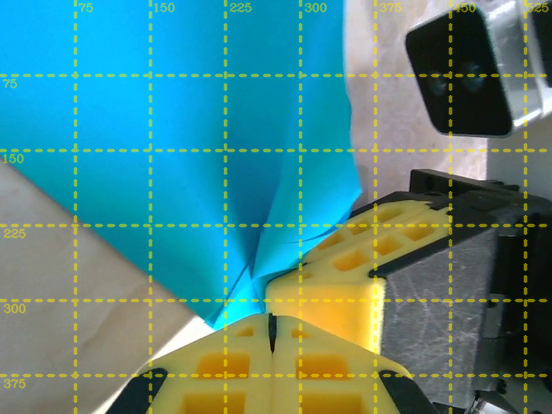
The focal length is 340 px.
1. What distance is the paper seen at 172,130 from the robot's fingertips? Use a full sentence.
The distance from the fingertips to the paper seen at 172,130 is 6.1 cm.
